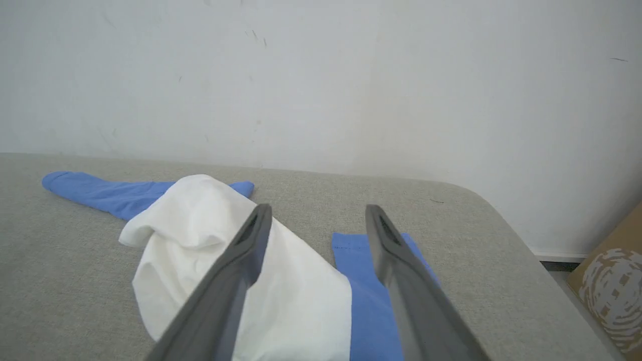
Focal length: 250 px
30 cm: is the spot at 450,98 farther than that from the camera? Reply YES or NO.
YES
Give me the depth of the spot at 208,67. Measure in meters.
0.477 m
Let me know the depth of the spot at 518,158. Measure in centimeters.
54.5 cm
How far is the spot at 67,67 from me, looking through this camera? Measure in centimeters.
49.4 cm
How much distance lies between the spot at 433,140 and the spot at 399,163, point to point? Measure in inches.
3.4 in
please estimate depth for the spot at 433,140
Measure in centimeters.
53.2 cm
